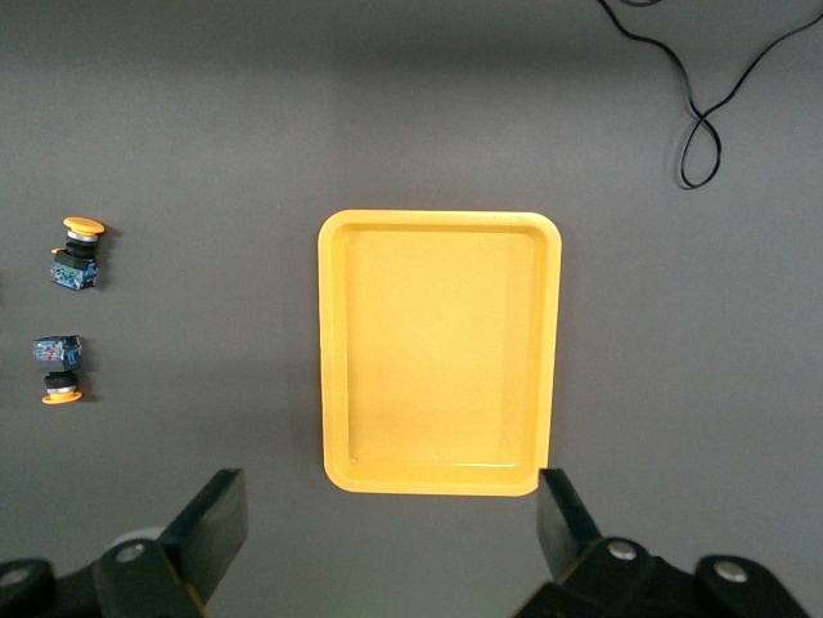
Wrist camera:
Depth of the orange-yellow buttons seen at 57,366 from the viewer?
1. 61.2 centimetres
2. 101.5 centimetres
1.

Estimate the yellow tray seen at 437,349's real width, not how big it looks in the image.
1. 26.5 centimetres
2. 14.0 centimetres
1.

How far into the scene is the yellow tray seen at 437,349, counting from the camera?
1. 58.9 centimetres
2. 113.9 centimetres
1.

